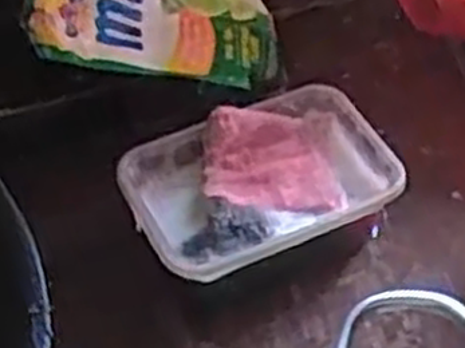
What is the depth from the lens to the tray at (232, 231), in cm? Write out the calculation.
Edges: (139, 231), (377, 132)
Physical size parallel to the image plane ≈ 17.3 cm
Size in the image = √((377 − 139)² + (231 − 132)²) = 258 px
Focal length ≈ 960 px
Distance = focal length × physical size ÷ size in the image = 960 × 17.3 ÷ 258 = 64.4 cm
